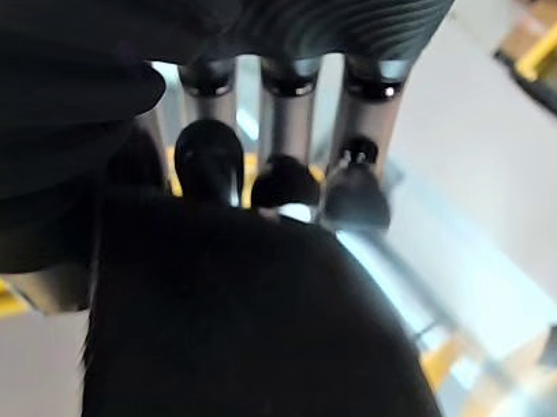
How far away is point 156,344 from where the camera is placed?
6.4 centimetres

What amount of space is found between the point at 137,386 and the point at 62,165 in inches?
1.45

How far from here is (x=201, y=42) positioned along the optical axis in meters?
0.07

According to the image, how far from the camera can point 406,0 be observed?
8.9 centimetres

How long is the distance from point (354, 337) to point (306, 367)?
1.1 centimetres

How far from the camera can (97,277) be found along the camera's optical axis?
0.221 ft

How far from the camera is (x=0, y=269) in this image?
7.2 centimetres

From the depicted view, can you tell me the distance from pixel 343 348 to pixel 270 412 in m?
0.02

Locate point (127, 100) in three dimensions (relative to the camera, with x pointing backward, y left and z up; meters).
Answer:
(-0.064, 0.024, 0.017)

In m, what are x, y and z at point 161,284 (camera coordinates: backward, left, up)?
(-0.069, 0.020, -0.013)

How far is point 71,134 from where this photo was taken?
0.06 metres

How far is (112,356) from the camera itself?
0.06 metres

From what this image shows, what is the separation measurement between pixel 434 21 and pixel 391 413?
0.09 metres

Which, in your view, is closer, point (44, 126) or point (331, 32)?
point (44, 126)

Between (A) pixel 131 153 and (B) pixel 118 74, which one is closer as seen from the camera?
(B) pixel 118 74

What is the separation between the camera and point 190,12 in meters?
0.06

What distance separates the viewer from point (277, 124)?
0.434 feet

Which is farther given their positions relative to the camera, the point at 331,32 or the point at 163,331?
the point at 331,32

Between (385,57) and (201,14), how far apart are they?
5.7 cm

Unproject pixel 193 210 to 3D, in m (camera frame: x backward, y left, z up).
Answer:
(-0.079, 0.017, 0.000)

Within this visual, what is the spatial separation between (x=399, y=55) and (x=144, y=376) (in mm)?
93
